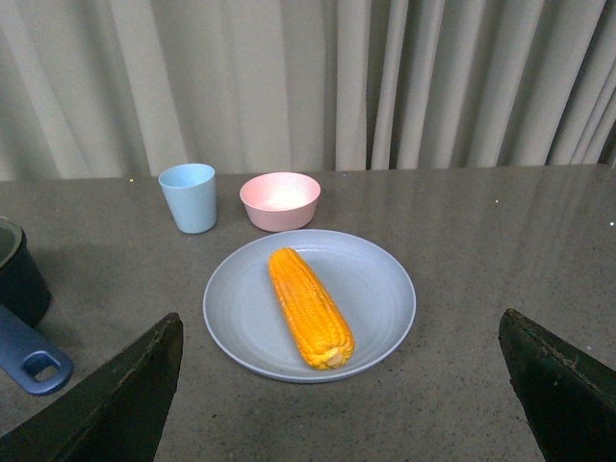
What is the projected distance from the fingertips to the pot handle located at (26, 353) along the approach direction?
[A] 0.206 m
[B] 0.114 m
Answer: B
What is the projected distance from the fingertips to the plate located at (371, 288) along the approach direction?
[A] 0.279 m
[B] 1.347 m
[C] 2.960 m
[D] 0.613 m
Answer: A
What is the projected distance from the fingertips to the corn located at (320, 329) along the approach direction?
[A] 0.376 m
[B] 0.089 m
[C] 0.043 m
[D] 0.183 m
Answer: D
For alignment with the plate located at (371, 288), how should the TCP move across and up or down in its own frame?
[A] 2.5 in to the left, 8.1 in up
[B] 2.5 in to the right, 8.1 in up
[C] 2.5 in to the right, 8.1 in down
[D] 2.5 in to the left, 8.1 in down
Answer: C
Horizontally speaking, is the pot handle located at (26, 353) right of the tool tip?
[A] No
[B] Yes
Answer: A
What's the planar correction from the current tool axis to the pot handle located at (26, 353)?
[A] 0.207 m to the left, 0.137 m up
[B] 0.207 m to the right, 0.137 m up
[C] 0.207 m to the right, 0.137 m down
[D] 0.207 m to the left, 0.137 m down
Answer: D
